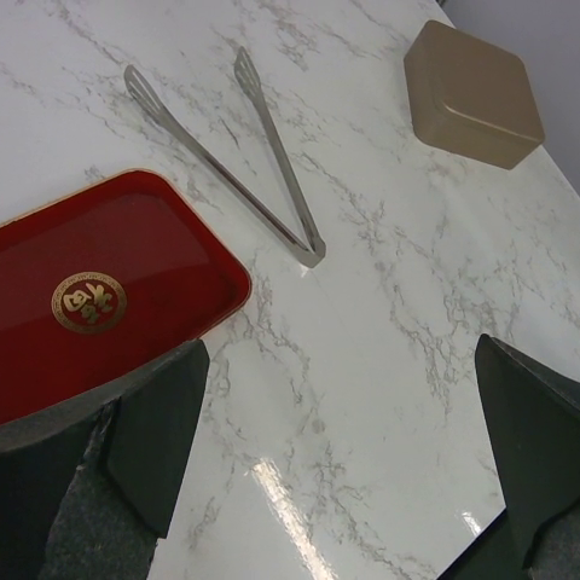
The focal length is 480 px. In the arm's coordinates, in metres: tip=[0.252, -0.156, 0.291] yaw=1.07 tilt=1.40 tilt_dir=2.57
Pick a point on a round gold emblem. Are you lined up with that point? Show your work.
Round gold emblem: at (88, 301)
Spot straight below the gripper: (209, 473)
Gap right in the image ≈ -0.117 m
Gap up in the image ≈ 0.126 m
Image right, in the arm's axes = (cos(yaw), sin(yaw)) = (cos(1.07), sin(1.07)) = (0.480, 0.877)
Image up, in the arm's axes = (-sin(yaw), cos(yaw)) = (-0.877, 0.480)
Move = gap right * image right + gap up * image up = -0.117 * (0.480, 0.877) + 0.126 * (-0.877, 0.480) = (-0.167, -0.042) m
Target = tip + move = (0.252, -0.156) + (-0.167, -0.042) = (0.085, -0.198) m
Distance to move = sqrt((-0.167)^2 + (-0.042)^2) = 0.172 m
Lined up (within 0.02 m)? 0.172 >= 0.02, so no
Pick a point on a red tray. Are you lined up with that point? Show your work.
Red tray: at (99, 280)
Spot straight below the gripper: (209, 473)
Gap right in the image ≈ -0.113 m
Gap up in the image ≈ 0.147 m
Image right, in the arm's axes = (cos(yaw), sin(yaw)) = (cos(1.07), sin(1.07)) = (0.480, 0.877)
Image up, in the arm's axes = (-sin(yaw), cos(yaw)) = (-0.877, 0.480)
Move = gap right * image right + gap up * image up = -0.113 * (0.480, 0.877) + 0.147 * (-0.877, 0.480) = (-0.183, -0.029) m
Target = tip + move = (0.252, -0.156) + (-0.183, -0.029) = (0.069, -0.185) m
Distance to move = sqrt((-0.183)^2 + (-0.029)^2) = 0.185 m
Lined up (within 0.02 m)? 0.185 >= 0.02, so no
